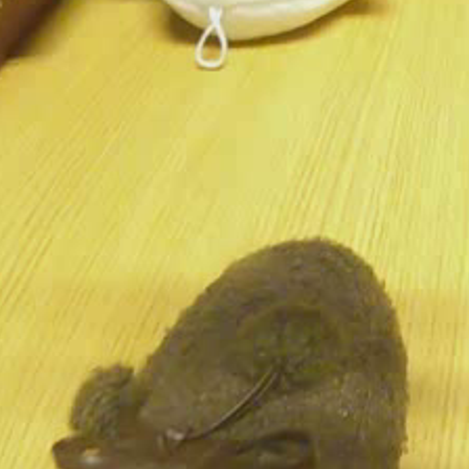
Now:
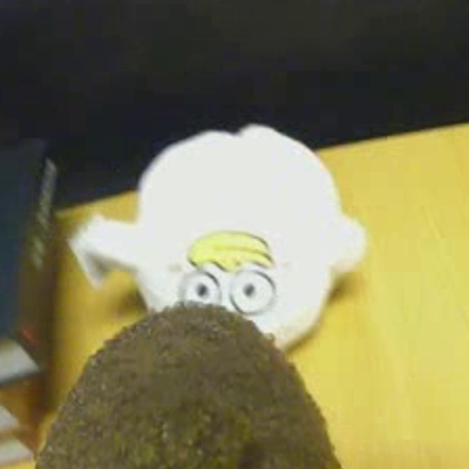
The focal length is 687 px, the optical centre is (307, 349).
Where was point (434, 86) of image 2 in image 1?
out of view
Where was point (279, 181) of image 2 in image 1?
out of view
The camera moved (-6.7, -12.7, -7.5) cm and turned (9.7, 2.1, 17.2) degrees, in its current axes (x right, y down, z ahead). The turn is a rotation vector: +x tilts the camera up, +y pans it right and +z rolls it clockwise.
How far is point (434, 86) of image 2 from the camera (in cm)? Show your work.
Match in image 1: out of view, so can't triangulate
Depth by eye: about 75.7 cm
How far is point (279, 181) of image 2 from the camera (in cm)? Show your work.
Match in image 1: out of view, so can't triangulate
Depth by eye: about 46.7 cm
